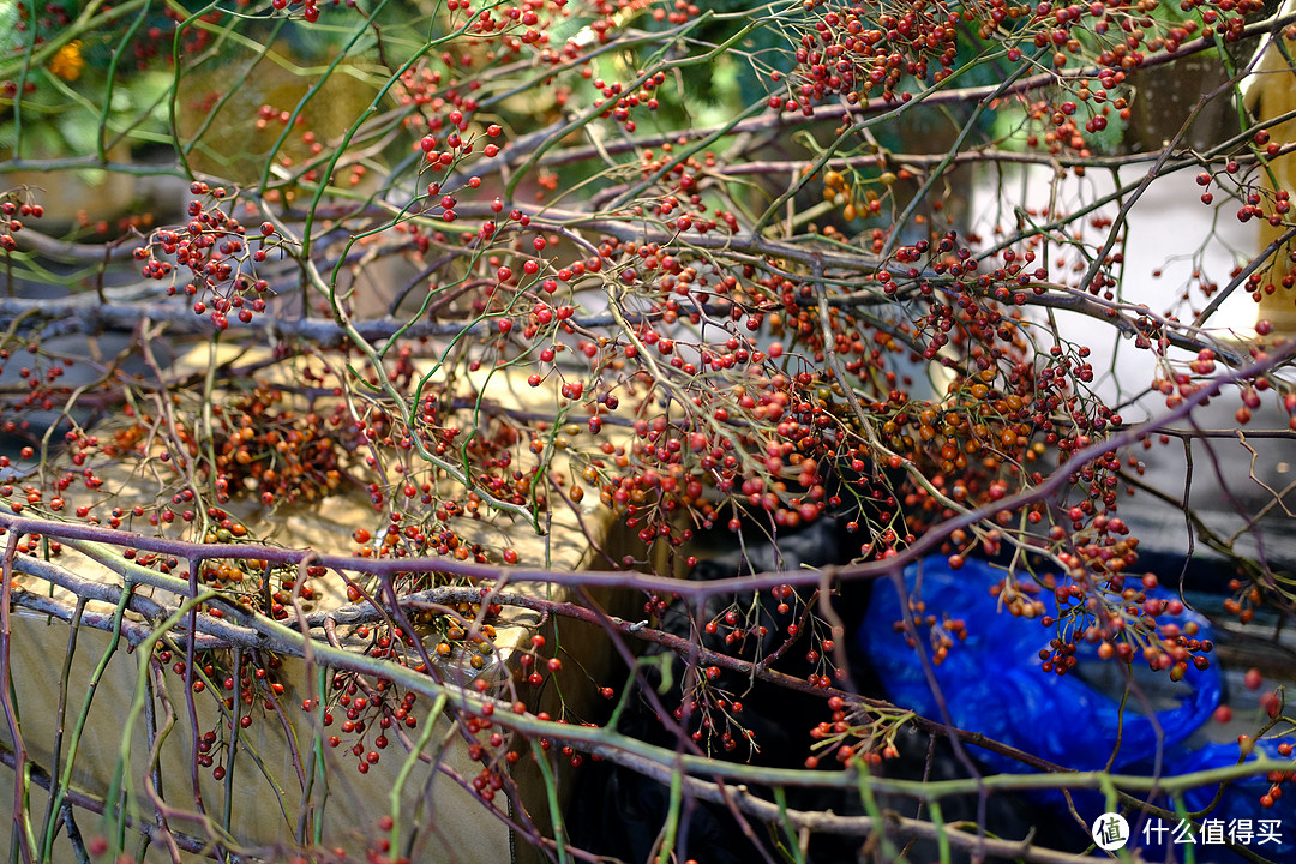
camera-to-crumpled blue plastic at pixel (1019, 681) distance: 74 cm
